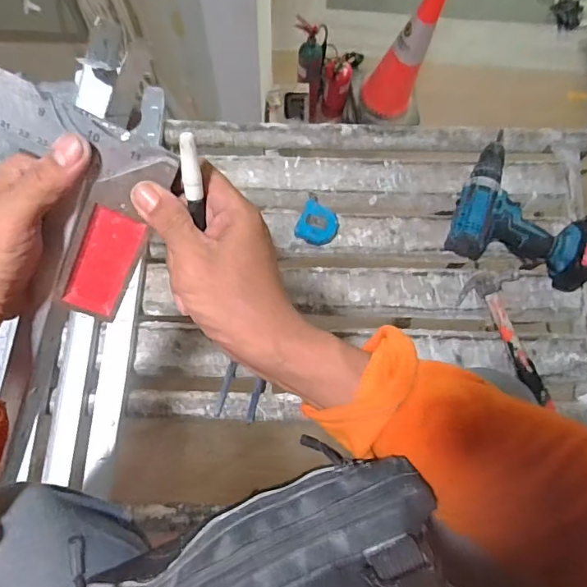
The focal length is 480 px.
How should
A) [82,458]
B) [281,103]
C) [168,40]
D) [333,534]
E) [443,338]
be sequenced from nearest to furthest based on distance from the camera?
[333,534], [82,458], [443,338], [168,40], [281,103]

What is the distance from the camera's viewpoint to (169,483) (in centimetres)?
204.1

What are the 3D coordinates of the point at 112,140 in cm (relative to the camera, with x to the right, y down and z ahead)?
(-10.8, -9.0, 29.1)

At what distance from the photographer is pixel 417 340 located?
29.37 inches

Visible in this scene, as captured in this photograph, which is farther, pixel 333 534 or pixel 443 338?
pixel 443 338

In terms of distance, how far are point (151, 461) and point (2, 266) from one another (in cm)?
194.5

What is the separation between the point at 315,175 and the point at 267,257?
562 millimetres

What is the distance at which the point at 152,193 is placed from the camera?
0.966 ft

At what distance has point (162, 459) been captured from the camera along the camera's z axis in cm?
204.0

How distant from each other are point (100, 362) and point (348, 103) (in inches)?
94.80

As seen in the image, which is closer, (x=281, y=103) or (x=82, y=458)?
(x=82, y=458)

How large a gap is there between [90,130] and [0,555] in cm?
27.1

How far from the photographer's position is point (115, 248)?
317 mm

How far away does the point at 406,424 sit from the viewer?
0.932ft

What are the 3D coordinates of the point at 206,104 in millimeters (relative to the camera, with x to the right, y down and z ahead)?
(-367, -783, 2075)

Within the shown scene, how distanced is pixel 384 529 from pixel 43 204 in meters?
0.26

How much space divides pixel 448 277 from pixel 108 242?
592 mm

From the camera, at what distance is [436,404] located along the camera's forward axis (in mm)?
284

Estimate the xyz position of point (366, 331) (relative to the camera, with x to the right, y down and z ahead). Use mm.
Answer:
(112, 60, 752)

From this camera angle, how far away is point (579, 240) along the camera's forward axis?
28.22 inches

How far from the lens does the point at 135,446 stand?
1990 mm

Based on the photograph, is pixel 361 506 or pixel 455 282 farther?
pixel 455 282

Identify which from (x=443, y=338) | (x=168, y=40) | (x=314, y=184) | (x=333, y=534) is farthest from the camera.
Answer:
(x=168, y=40)
